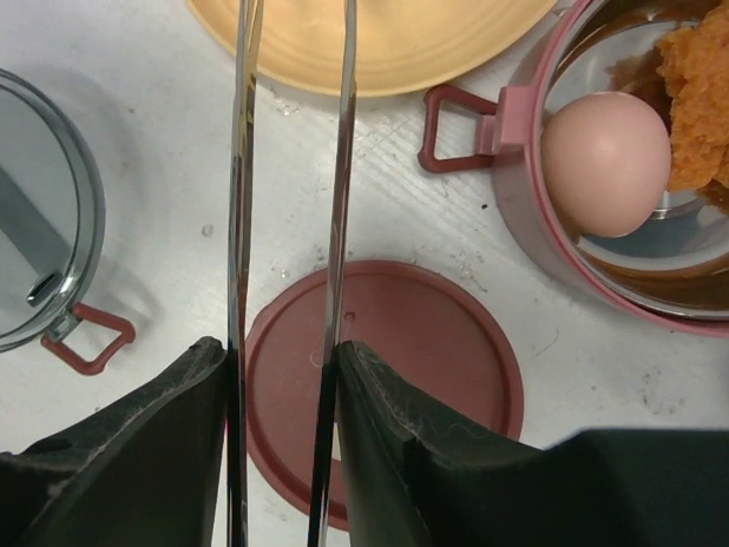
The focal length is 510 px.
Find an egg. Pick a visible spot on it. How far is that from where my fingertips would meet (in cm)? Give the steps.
Where the fingertips would meet: at (279, 345), depth ~ 14.9 cm
Egg: at (604, 140), depth ~ 19.6 cm
Forward = object depth - fingertip depth = 19.6 - 14.9 = 4.7 cm
Right of the fingertips ~ 12.5 cm
Down from the fingertips ~ -7.3 cm
Distance = sqrt(forward**2 + right**2 + down**2) = sqrt(4.7**2 + 12.5**2 + (-7.3)**2) = 15.2 cm
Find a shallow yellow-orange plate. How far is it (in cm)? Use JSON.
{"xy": [427, 40], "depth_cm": 23.5}
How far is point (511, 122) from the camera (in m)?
0.18
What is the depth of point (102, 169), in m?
0.28
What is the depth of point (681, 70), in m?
0.19
